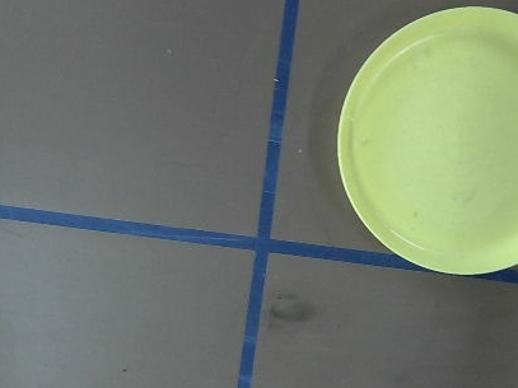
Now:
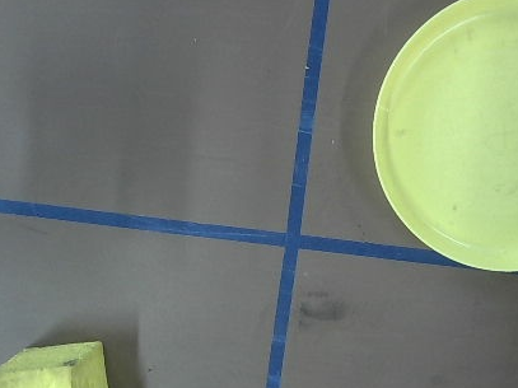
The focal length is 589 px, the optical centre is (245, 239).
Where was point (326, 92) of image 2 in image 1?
[294, 103]
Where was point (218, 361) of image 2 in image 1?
[190, 362]
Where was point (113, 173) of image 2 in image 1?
[90, 179]
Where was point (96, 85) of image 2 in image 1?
[74, 94]
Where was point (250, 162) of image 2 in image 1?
[222, 169]
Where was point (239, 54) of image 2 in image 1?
[213, 66]
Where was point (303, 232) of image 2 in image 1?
[273, 236]
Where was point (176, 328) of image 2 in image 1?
[150, 329]
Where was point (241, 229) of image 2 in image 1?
[213, 233]
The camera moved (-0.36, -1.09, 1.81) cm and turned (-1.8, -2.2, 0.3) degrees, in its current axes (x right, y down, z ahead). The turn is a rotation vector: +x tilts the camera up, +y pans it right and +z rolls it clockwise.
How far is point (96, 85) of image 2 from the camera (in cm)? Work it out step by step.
Match in image 1: (74, 94)
Lens distortion: small
Corrected for the turn = (74, 94) rotated by (1.8, 2.2, -0.3) degrees = (96, 77)
Parallax in y = 77 − 85 = -8 px, too small to triangulate
Depth by eye ≈ 41.2 cm
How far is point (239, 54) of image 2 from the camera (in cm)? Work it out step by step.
Match in image 1: (213, 66)
Lens distortion: small
Corrected for the turn = (213, 66) rotated by (1.8, 2.2, -0.3) degrees = (234, 46)
Parallax in y = 46 − 54 = -8 px, too small to triangulate
Depth by eye ≈ 40.4 cm
